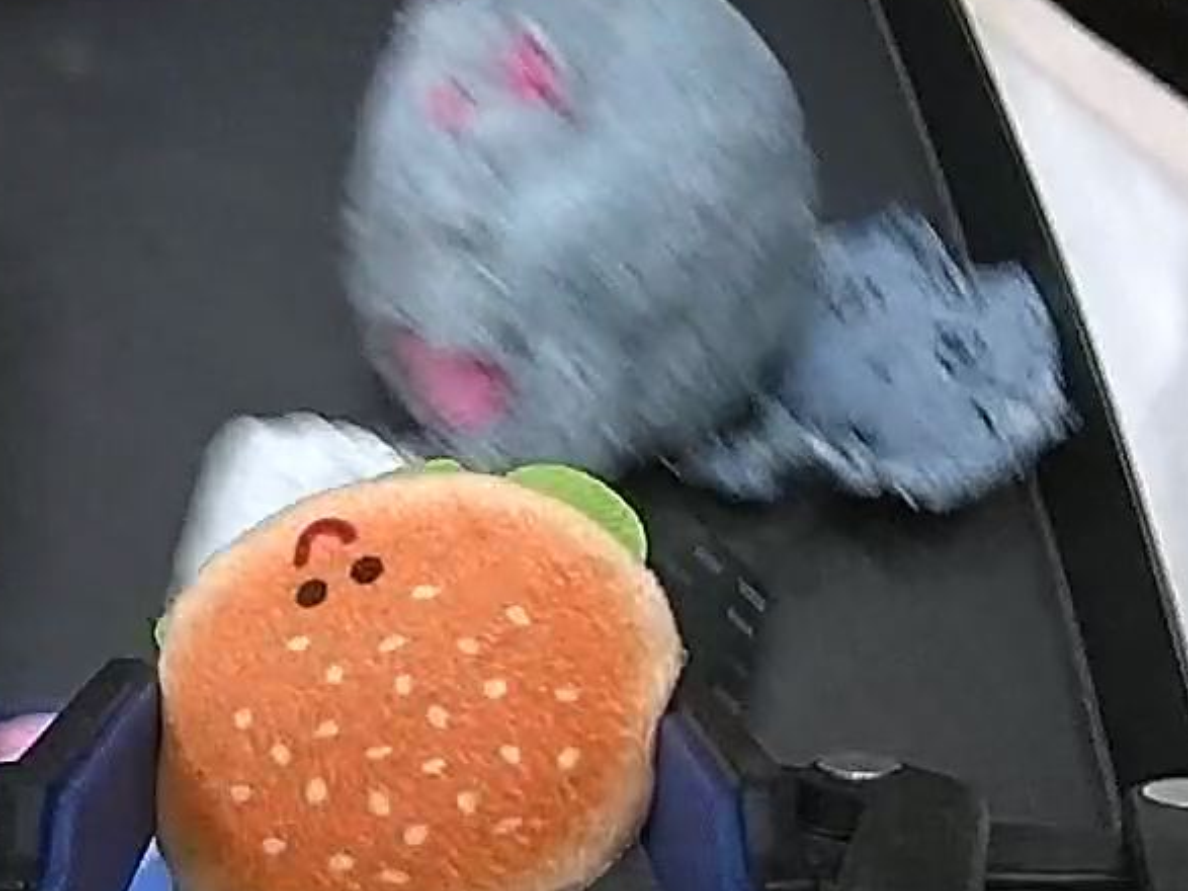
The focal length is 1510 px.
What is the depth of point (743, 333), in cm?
24.6
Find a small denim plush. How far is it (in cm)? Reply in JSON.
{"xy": [929, 387], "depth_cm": 24.9}
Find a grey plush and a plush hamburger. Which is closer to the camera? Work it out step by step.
Grey plush: at (575, 215), depth ~ 22.9 cm
Plush hamburger: at (413, 732), depth ~ 11.7 cm
Depths: 11.7 < 22.9
Closer: plush hamburger
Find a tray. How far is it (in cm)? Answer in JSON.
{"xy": [954, 59], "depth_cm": 28.5}
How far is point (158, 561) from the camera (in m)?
0.27
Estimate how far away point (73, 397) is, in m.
0.29
